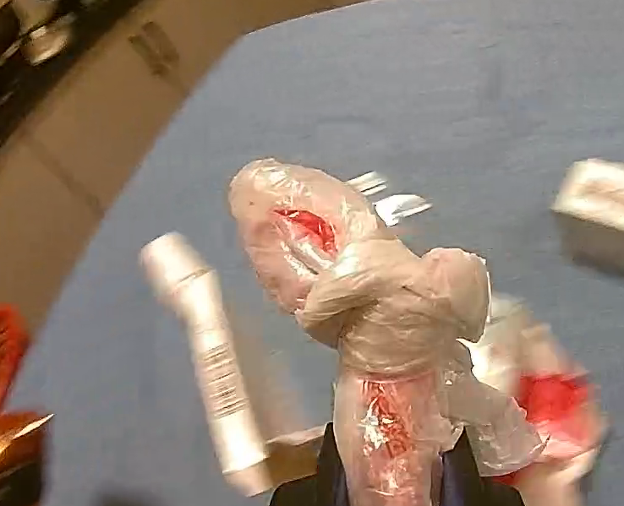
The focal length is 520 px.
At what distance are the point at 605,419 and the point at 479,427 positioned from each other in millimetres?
110

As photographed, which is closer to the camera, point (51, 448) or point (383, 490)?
point (383, 490)

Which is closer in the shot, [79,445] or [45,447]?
[45,447]

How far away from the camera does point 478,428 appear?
0.107m

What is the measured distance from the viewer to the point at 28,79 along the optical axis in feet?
3.240

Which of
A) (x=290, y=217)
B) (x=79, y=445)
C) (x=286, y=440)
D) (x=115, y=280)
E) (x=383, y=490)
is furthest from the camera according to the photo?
(x=115, y=280)

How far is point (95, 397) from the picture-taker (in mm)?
326

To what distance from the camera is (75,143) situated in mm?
1052

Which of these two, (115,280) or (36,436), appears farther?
(115,280)

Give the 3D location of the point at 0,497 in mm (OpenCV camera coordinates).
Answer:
(-142, 101, 180)

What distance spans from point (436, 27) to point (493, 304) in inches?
12.94

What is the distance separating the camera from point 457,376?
0.106 m

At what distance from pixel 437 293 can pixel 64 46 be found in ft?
3.823

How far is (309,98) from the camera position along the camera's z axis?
1.429 ft

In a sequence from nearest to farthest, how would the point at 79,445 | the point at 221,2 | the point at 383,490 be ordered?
the point at 383,490, the point at 79,445, the point at 221,2

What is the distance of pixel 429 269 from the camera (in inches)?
4.06

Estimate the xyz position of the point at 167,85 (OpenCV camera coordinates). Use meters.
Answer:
(-0.376, -0.430, 1.250)

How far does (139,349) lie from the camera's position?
0.333 meters

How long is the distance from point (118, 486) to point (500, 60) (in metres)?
0.393

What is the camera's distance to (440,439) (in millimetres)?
99

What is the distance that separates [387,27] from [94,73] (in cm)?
85.6

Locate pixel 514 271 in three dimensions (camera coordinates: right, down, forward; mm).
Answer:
(100, 8, 242)

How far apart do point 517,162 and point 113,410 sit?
0.969 ft
